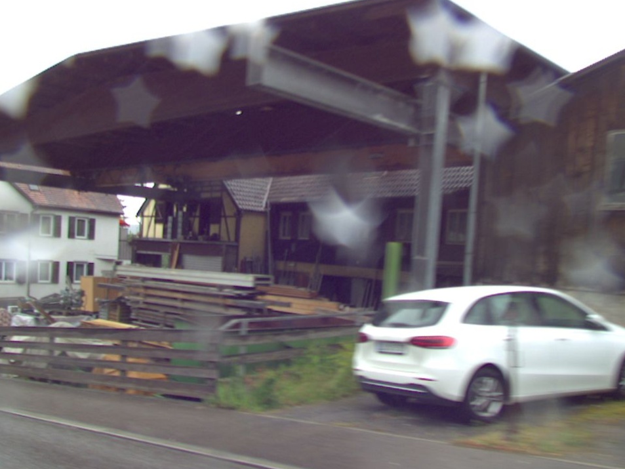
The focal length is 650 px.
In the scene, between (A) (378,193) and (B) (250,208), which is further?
(B) (250,208)

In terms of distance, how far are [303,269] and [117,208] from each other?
15.3 m

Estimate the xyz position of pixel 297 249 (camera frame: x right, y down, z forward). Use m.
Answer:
(-0.75, 0.72, 31.65)

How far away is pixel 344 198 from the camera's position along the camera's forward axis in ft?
94.0

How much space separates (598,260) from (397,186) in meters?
15.9

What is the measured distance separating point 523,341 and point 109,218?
35.3 metres

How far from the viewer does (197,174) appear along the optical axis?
24.3 meters

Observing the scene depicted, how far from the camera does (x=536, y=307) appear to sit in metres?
7.93

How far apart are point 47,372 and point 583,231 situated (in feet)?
32.6

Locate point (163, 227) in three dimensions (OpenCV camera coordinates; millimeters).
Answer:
(-8198, -354, 35784)

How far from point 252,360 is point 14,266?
30677 millimetres

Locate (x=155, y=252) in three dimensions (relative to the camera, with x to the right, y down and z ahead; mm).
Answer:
(-8507, 916, 34991)

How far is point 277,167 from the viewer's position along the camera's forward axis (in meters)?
21.5

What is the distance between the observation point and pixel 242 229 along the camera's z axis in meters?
32.0

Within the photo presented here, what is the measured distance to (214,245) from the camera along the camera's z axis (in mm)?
31467

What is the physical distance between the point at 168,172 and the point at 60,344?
14188 millimetres

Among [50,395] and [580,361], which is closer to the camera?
[580,361]

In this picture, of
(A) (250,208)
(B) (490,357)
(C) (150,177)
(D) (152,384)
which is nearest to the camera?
(B) (490,357)

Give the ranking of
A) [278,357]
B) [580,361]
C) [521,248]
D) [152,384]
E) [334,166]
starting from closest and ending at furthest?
[580,361]
[278,357]
[152,384]
[521,248]
[334,166]

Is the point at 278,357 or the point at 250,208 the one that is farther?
the point at 250,208

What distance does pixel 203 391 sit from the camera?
8.61 metres

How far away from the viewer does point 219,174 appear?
23.4 m

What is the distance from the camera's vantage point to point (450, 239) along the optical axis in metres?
24.4
